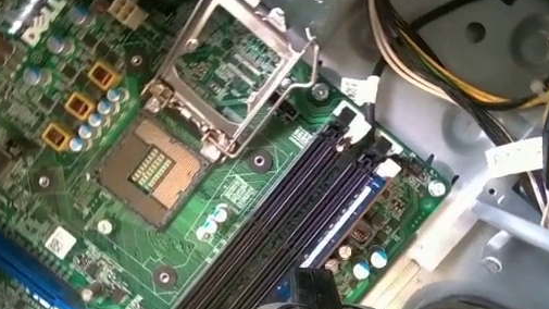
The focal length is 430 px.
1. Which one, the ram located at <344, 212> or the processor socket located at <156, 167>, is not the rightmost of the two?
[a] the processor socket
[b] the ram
[a]
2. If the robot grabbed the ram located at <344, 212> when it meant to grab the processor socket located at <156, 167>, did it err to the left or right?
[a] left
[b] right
[b]
